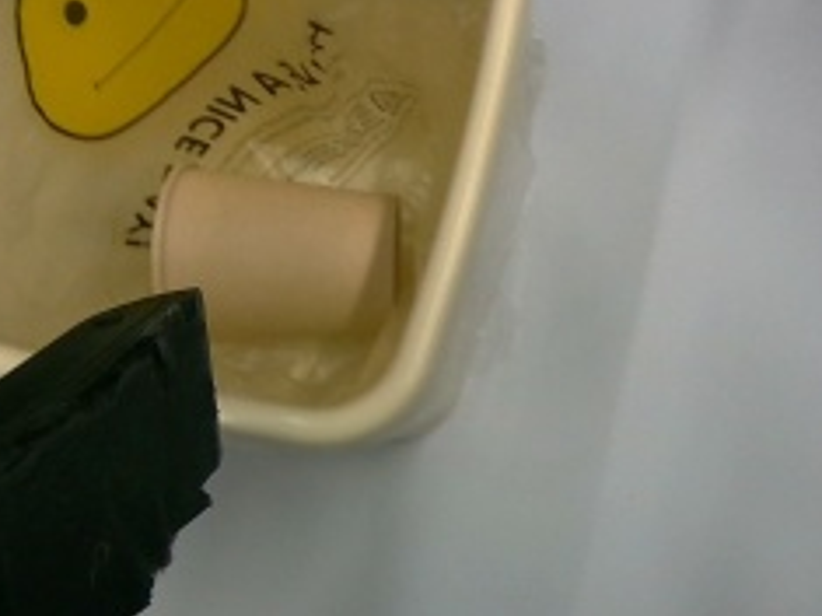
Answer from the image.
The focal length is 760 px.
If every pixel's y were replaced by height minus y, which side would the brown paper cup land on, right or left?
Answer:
left
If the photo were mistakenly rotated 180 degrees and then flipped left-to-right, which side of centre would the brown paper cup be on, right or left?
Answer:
left
